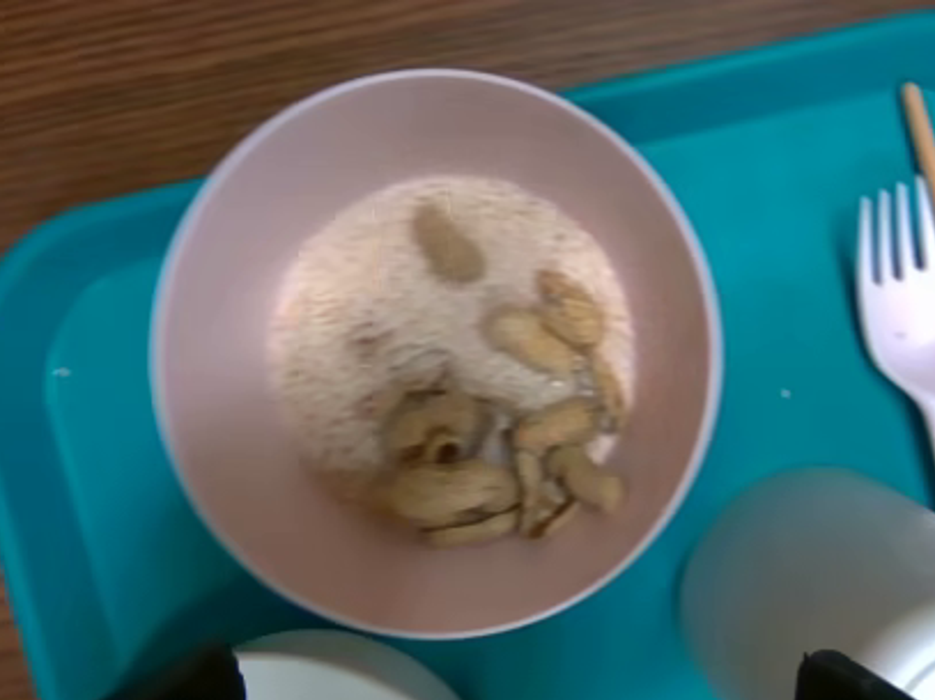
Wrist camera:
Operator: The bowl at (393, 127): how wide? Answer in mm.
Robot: 118 millimetres
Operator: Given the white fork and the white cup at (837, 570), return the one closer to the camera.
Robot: the white cup
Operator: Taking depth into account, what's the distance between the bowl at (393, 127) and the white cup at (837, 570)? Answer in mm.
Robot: 134 millimetres
